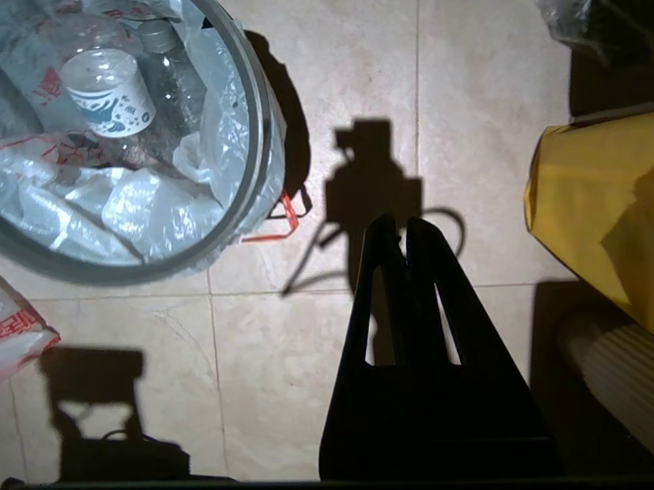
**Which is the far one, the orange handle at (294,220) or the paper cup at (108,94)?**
The orange handle sits farther back.

